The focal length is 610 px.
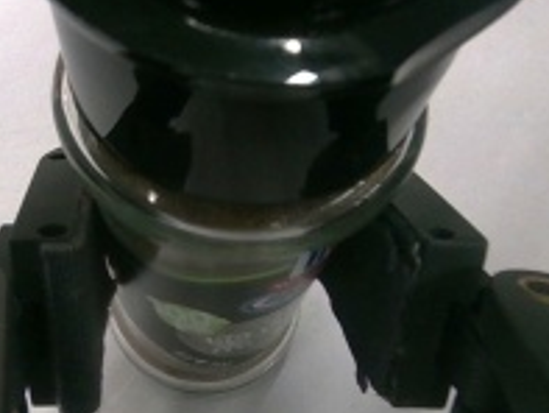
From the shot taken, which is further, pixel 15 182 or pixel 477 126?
pixel 477 126

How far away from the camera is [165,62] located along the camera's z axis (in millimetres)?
39

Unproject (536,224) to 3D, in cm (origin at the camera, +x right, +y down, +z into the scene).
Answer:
(6.3, 0.5, 16.0)

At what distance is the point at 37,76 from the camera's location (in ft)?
0.529

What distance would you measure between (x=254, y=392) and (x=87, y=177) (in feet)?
0.270

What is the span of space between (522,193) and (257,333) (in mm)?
101

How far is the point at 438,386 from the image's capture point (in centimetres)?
6.8

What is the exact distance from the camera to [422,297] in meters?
0.064

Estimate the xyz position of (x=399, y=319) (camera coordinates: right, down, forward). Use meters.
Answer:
(0.013, 0.012, 0.065)

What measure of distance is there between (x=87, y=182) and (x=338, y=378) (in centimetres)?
8.9

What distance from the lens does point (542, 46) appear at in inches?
7.54

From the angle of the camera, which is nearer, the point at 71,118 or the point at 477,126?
the point at 71,118

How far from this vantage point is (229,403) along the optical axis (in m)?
0.126

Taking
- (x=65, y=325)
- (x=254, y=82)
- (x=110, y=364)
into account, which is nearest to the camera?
(x=254, y=82)

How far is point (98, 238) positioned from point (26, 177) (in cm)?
8.7

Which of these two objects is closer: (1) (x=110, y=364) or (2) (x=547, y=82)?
(1) (x=110, y=364)

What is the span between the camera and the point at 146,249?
0.064 metres

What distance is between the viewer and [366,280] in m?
0.075

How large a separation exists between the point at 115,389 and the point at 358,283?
0.070 meters

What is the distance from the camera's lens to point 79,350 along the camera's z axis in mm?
62

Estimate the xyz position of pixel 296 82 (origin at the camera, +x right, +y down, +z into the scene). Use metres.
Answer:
(0.001, -0.008, 0.039)

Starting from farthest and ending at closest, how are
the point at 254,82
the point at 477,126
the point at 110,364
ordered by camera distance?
the point at 477,126
the point at 110,364
the point at 254,82
